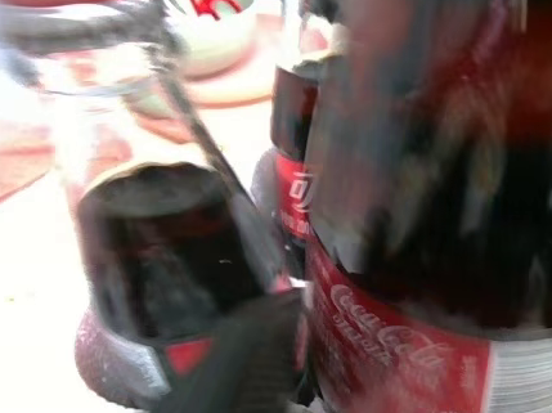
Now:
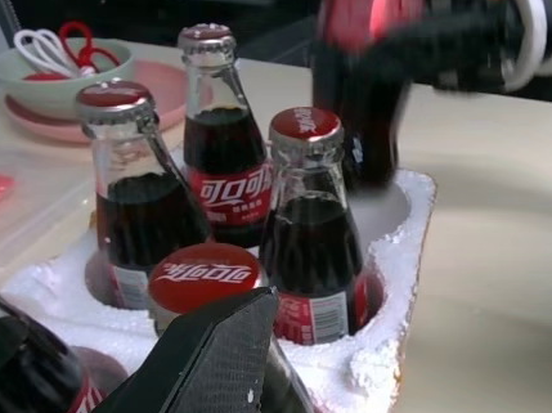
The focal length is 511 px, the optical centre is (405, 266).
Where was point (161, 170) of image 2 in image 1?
[191, 158]
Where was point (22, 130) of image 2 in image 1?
hidden
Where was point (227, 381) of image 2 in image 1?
on the gripper
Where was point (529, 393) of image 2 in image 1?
out of view
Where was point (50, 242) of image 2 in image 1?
hidden
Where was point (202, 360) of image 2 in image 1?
on the gripper
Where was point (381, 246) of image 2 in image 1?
out of view
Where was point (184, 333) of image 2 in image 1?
on the gripper
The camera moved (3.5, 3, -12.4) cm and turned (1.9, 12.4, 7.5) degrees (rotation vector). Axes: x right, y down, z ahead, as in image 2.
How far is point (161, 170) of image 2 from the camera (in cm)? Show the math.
In image 1: (191, 158)
Lens distortion: small
With the camera's turn undone = (191, 158) rotated by (-1.9, -12.4, -7.5) degrees = (34, 203)
Shift in x = 34 - 161 = -127 px
Pixels from centre = 34 - 405 = -371 px
Depth = (focal length * move right - pixels from centre * move ahead) / shift = (511 * 3.5 - (-371) * (-12.4)) / (-127) = (1788.5 - 4600.4) / (-127) = -2811.9 / (-127) = 22.1 cm
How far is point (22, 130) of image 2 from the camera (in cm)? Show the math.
In image 1: hidden, so can't triangulate
Depth by eye ≈ 53.1 cm
